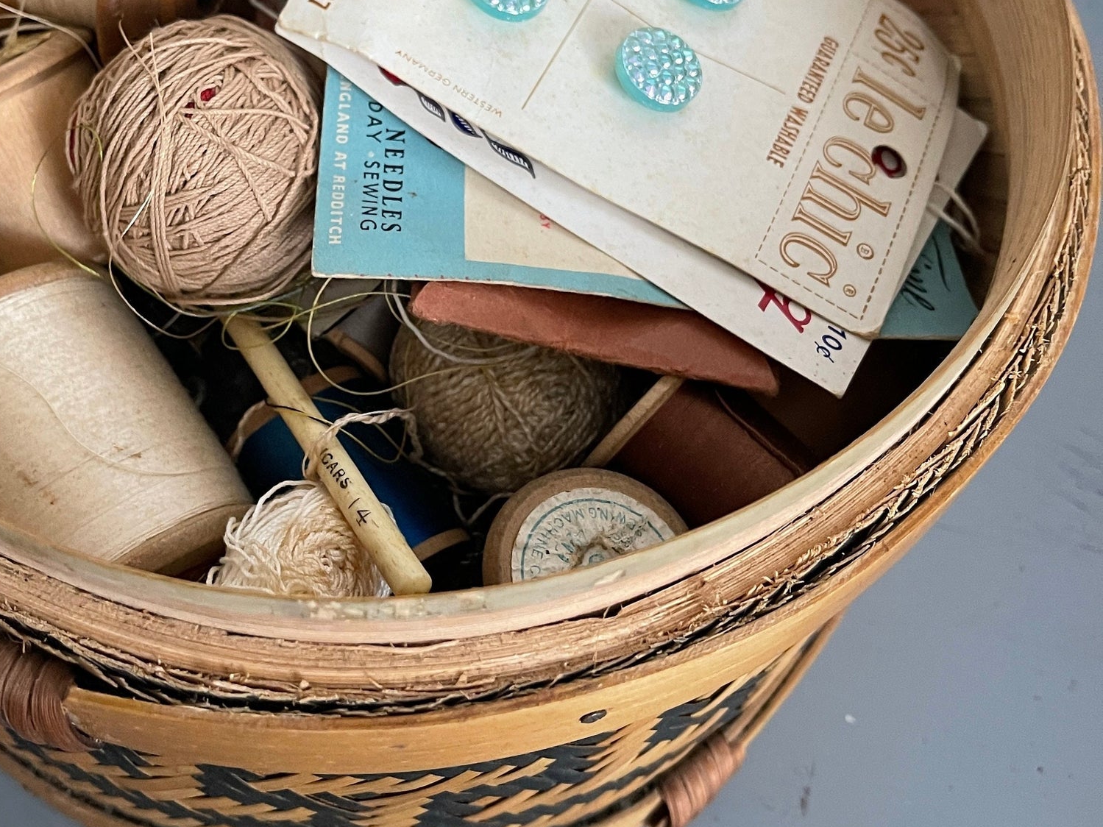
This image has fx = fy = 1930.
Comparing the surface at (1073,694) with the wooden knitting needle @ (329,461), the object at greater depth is the surface at (1073,694).
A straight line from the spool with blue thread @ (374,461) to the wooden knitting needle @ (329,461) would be 21mm long.
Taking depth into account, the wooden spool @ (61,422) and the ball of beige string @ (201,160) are 45mm apart.
